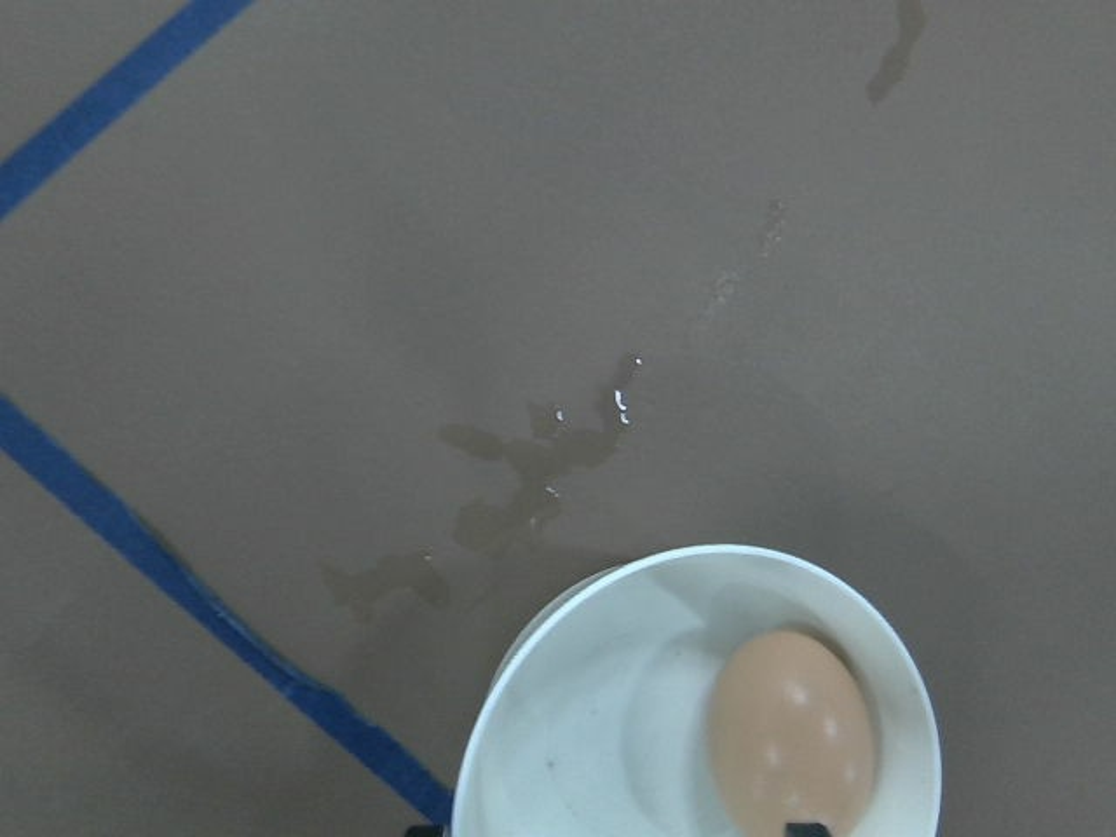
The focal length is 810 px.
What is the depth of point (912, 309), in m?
0.251
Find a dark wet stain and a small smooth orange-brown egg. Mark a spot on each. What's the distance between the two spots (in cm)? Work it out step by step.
Dark wet stain: at (890, 82), depth ≈ 24.8 cm
Small smooth orange-brown egg: at (792, 740), depth ≈ 20.5 cm
Difference in the image plane ≈ 18.9 cm
Depth difference = 24.8 - 20.5 = 4.3 cm
Straight-line distance = sqrt(difference in the image plane^2 + depth difference^2) = sqrt(18.9^2 + 4.3^2) = 19.4 cm
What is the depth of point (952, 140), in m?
0.253
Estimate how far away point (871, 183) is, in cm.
24.7
